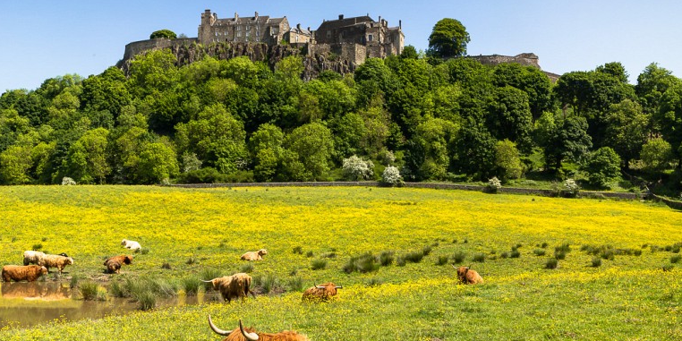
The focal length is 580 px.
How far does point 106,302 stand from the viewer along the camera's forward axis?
20073 mm

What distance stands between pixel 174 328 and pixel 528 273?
15382 mm

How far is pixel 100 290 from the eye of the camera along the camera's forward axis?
868 inches

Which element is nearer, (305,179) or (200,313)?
(200,313)

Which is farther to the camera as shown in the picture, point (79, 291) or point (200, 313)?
point (79, 291)

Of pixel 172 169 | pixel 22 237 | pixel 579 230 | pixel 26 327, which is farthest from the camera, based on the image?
pixel 172 169

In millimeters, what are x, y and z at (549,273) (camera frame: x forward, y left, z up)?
(23844, -8323, -4136)

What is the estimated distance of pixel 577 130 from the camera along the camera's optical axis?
254 feet

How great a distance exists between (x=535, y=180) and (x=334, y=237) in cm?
4531

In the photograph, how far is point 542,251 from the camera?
30.0 m

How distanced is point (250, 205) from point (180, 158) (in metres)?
34.9

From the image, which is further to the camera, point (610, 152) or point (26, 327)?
point (610, 152)

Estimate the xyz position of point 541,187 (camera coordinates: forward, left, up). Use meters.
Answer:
(68.65, -22.94, -2.00)

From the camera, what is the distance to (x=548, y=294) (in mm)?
16817

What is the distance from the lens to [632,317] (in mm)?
13572

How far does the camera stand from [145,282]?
69.3ft

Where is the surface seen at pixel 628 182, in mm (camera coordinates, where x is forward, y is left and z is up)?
(72438, -34293, -1461)

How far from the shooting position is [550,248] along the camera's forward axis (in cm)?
3223

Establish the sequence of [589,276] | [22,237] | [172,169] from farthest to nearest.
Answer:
[172,169], [22,237], [589,276]

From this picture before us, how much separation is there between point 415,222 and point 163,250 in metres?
17.9

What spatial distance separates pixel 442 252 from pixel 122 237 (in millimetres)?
19196

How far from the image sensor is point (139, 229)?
3719 cm

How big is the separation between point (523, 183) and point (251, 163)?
34.7 metres
